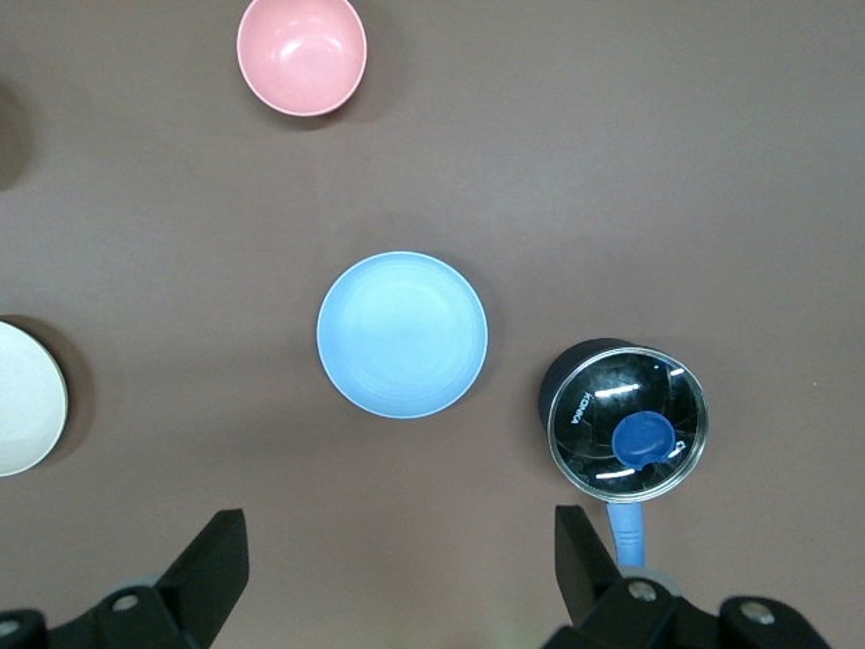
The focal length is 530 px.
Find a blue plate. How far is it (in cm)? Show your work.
Position in the image: (402, 334)
Opposite edges: (316, 335), (488, 335)
Apparent size = 488 - 316 = 172 px
Actual size ≈ 20.1 cm
Depth = focal length * actual size / apparent size = 530 * 20.1 / 172 = 61.9 cm
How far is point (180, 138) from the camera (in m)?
0.610
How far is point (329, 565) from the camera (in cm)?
68.0
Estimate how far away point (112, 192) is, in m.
0.620
